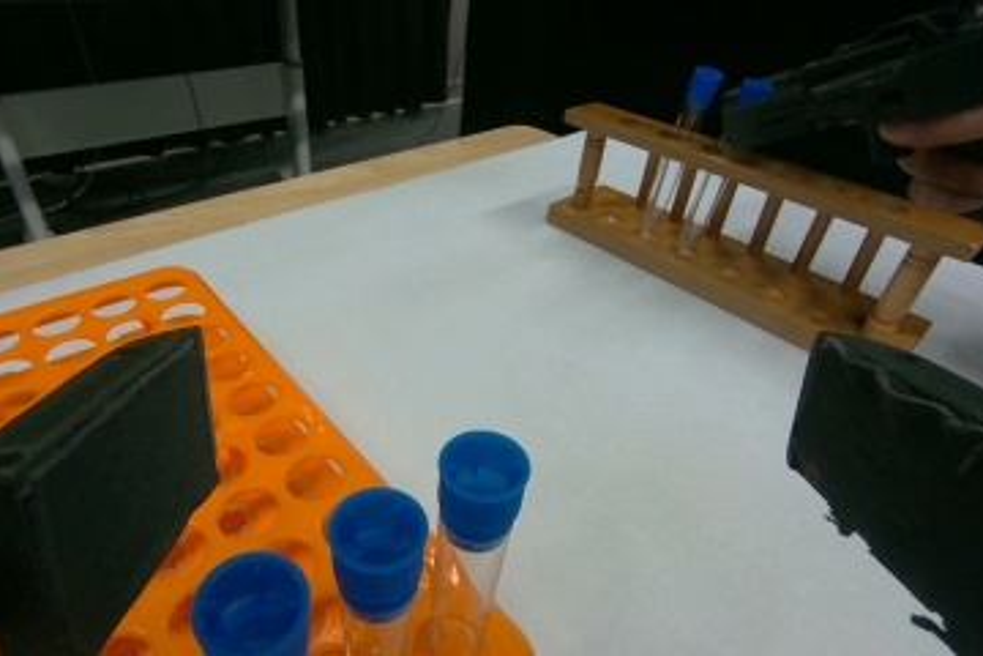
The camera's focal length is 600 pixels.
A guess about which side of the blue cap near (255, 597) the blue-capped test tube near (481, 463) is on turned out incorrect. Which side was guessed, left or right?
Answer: left
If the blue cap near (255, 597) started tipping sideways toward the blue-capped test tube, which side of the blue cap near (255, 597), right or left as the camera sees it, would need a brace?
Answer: right
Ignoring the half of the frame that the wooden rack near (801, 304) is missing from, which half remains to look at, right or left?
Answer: right
